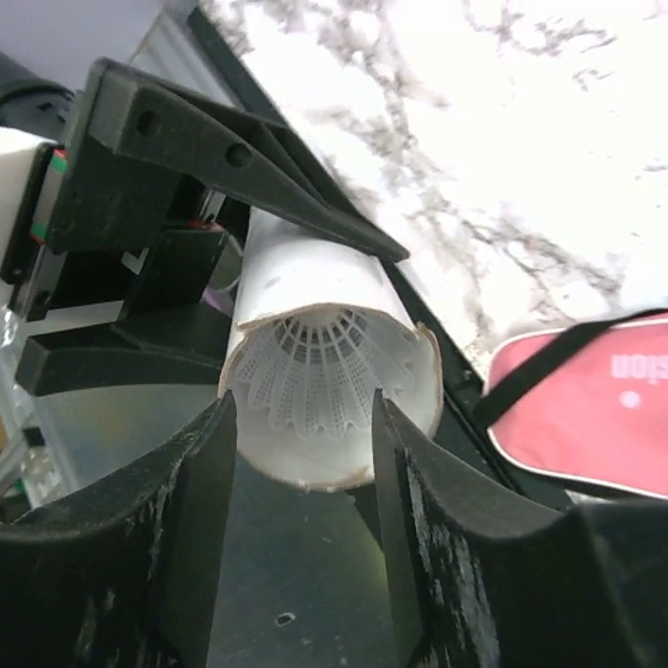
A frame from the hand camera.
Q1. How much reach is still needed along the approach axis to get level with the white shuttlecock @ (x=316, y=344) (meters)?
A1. That'd be 0.049 m.

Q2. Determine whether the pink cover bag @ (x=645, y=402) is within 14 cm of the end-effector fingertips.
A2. No

